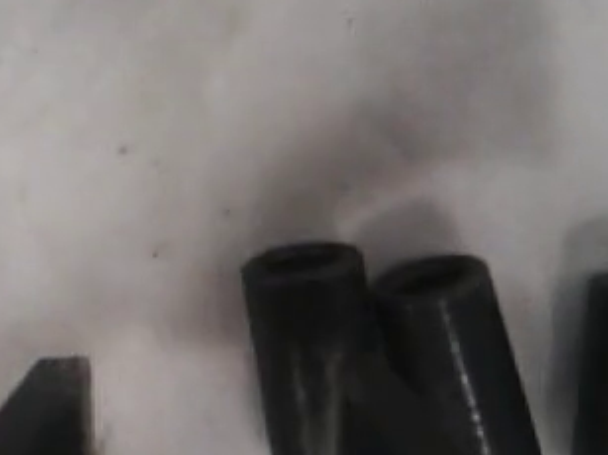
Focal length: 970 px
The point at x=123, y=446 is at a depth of 0.15 m.
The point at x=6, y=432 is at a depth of 0.09 m.
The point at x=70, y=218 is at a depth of 0.14 m.
